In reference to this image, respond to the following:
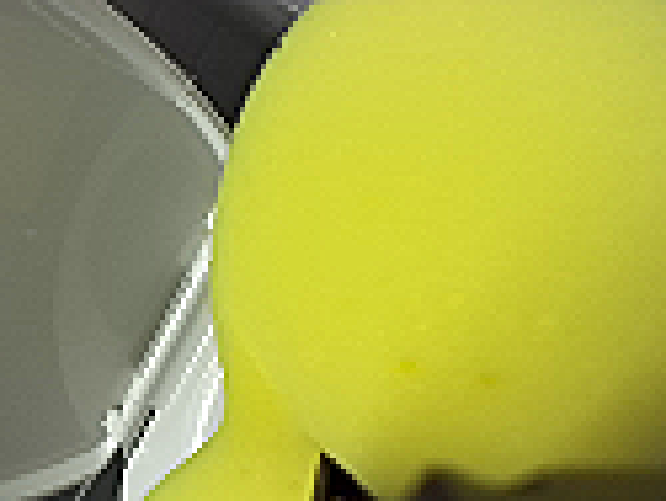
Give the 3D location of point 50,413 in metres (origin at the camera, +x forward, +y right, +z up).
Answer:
(0.341, -0.220, -0.127)

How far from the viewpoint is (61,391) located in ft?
1.120

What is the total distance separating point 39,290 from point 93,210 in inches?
2.66

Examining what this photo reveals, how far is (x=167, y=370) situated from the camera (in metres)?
0.346

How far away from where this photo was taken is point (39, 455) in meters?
0.346

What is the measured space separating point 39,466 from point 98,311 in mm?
139

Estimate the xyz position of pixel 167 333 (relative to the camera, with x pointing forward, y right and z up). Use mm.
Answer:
(345, -126, -63)

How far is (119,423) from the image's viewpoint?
0.363m

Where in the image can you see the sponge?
(482,253)

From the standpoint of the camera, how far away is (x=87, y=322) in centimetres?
33.5

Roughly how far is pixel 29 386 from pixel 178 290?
5.07 inches

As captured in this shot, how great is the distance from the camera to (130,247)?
1.098ft

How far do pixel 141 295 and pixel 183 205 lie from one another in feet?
0.259

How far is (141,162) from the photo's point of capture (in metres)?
0.313

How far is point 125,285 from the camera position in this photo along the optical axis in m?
0.342
